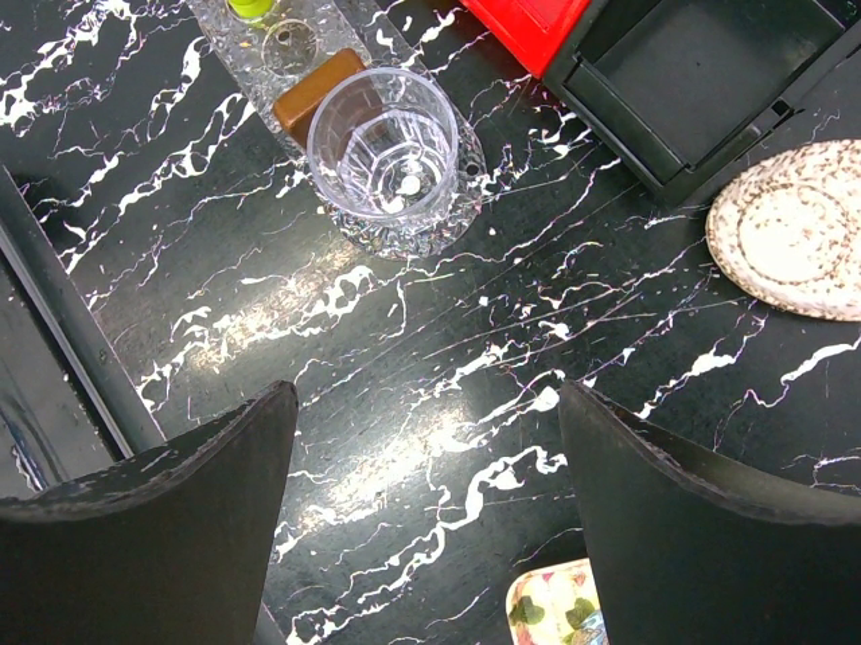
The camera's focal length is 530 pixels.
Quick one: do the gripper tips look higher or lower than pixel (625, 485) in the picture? Higher.
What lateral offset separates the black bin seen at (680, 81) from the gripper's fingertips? 16.8 cm right.
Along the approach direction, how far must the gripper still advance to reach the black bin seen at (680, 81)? 27.3 cm.
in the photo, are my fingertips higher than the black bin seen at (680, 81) No.
